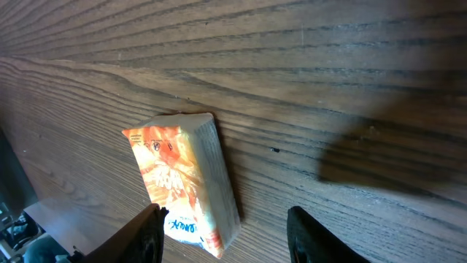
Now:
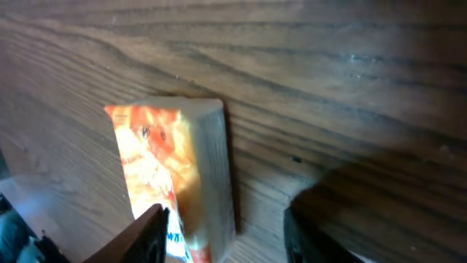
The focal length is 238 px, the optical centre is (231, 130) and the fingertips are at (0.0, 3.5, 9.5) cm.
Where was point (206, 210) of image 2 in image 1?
[210, 200]
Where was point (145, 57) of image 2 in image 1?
[148, 83]
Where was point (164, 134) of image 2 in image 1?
[170, 145]
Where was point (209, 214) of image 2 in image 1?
[214, 204]
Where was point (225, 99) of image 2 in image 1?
[213, 111]
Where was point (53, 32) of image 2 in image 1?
[69, 69]
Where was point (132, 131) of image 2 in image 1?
[146, 147]
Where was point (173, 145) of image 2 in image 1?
[178, 152]
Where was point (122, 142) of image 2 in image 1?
[139, 156]
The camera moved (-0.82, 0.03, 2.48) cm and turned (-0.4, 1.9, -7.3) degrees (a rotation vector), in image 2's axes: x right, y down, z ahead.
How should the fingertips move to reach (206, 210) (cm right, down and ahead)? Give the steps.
Same point in image 1: (210, 200)
Lens distortion: small
With the camera's turn undone = (210, 200) rotated by (0.4, -1.9, 7.3) degrees = (193, 195)
Disparity in y = 195 - 210 = -15 px
Pixels from centre = 195 - 130 = 65 px
Depth = (focal length · move down - pixels from centre · move ahead) / disparity = (238 · 0.03 - 65 · 2.48) / (-15) = (7.14 - 161.2) / (-15) = -154.06 / (-15) = 10.3 cm
Right of the camera = (x - centre x) · depth / focal length = (206 - 231) · 10.3 / 238 = -1.1 cm
Down from the camera = (y - centre y) · depth / focal length = (210 - 130) · 10.3 / 238 = 3.5 cm
Offset = (right, down, depth) - fingertips = (-1.1, 3.5, 10.3) - (0.0, 3.5, 9.5) = (-1.1, 0.0, 0.8) cm
Is that point where the fingertips would close? maybe
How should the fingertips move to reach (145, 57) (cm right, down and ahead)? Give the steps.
Same point in image 1: (148, 83)
Lens distortion: small
With the camera's turn undone = (148, 83) rotated by (0.4, -1.9, 7.3) degrees = (146, 70)
Disparity in y = 70 - 57 = 13 px
Pixels from centre = 70 - 130 = -60 px
Depth = (focal length · move down - pixels from centre · move ahead) / disparity = (238 · 0.03 - (-60) · 2.48) / 13 = (7.14 - (-148.8)) / 13 = 155.94 / 13 = 12.0 cm
Right of the camera = (x - centre x) · depth / focal length = (145 - 231) · 12.0 / 238 = -4.3 cm
Down from the camera = (y - centre y) · depth / focal length = (57 - 130) · 12.0 / 238 = -3.7 cm
Offset = (right, down, depth) - fingertips = (-4.3, -3.7, 12.0) - (0.0, 3.5, 9.5) = (-4.3, -7.2, 2.5) cm
Is that point where the fingertips would close? no
